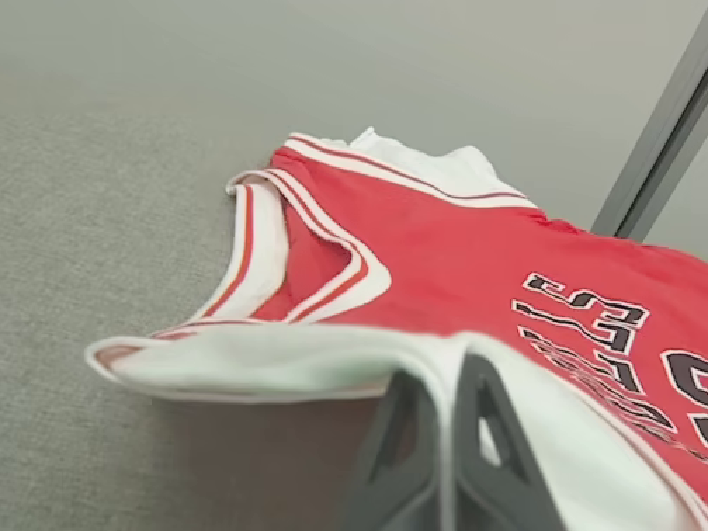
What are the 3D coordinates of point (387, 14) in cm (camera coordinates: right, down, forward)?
(3.5, -24.3, 69.6)

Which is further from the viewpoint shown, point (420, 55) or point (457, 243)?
point (420, 55)

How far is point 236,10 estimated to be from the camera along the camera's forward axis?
0.720 metres

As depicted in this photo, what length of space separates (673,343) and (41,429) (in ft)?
0.915

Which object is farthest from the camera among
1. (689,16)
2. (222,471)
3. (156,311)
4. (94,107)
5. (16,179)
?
(689,16)

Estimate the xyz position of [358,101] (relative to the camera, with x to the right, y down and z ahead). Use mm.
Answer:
(8, -170, 744)

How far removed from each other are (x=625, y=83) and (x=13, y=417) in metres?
0.649

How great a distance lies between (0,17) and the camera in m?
0.764

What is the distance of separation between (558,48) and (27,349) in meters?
0.594

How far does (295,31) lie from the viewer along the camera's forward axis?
2.364ft

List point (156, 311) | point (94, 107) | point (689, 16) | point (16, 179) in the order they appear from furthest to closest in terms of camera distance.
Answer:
point (689, 16), point (94, 107), point (16, 179), point (156, 311)

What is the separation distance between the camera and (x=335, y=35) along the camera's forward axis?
2.345ft

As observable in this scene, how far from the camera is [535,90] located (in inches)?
27.83

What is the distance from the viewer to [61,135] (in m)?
0.379

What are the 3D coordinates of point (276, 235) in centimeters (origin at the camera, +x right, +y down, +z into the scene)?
(-3.5, -1.3, 32.9)

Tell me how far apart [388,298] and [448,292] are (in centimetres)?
3.2

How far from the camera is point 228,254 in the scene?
316 millimetres

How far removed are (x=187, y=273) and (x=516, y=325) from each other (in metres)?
0.140

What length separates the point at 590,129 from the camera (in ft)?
2.359

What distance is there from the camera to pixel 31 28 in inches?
30.09

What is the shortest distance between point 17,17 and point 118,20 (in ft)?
0.339

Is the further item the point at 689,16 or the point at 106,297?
the point at 689,16

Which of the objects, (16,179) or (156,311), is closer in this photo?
(156,311)
